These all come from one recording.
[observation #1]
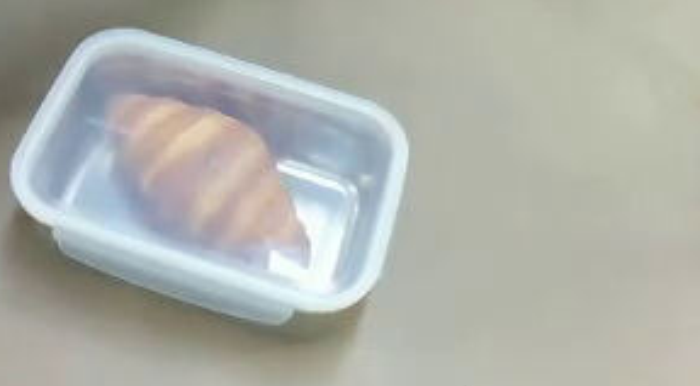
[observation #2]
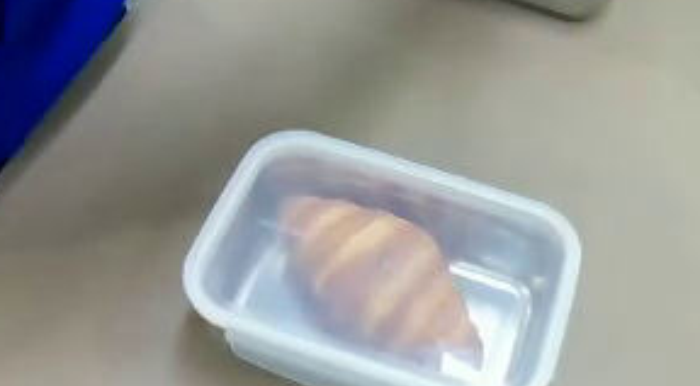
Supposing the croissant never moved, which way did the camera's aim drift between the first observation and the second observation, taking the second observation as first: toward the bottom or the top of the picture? the bottom
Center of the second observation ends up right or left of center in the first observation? left
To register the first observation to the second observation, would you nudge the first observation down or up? down
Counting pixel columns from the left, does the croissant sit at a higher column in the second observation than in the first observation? yes
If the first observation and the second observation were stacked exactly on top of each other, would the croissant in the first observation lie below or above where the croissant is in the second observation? above
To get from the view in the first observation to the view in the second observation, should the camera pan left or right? left
